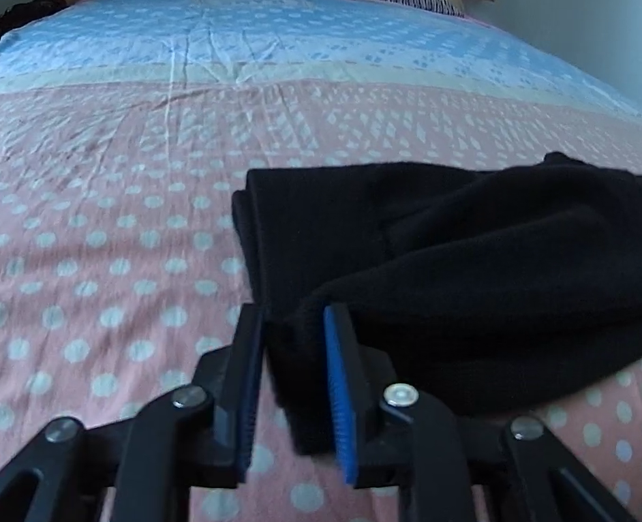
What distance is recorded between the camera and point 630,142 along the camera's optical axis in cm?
43.8

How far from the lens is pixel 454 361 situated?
0.139 m

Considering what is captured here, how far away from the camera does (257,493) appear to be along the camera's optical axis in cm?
10.6

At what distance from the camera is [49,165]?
0.683ft

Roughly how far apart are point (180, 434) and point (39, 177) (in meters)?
0.202

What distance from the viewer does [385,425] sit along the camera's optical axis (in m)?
0.077

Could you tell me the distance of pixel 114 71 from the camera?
1.164ft

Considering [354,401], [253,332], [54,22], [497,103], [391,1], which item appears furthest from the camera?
[391,1]

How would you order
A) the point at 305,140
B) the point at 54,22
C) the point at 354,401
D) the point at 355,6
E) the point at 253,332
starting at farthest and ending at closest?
the point at 355,6 → the point at 54,22 → the point at 305,140 → the point at 253,332 → the point at 354,401

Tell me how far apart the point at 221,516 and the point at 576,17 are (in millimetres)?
2529

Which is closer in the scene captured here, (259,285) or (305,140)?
(259,285)

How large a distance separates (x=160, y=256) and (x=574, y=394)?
0.607 ft

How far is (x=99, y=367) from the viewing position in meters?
0.125

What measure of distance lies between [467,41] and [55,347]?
0.985 meters

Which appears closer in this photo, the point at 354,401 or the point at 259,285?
the point at 354,401

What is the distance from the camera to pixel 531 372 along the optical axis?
14.1cm

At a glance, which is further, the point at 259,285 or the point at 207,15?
the point at 207,15

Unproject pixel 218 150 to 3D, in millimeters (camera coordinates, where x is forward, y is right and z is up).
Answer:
(252, -65, 69)

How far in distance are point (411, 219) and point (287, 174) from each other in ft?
0.201

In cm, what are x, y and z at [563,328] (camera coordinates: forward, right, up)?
(15.1, 10.1, -3.1)

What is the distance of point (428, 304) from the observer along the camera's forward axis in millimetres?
139

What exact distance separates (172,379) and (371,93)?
1.117 feet

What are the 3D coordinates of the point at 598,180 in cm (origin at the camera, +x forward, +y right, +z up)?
(20.0, 16.3, 4.1)
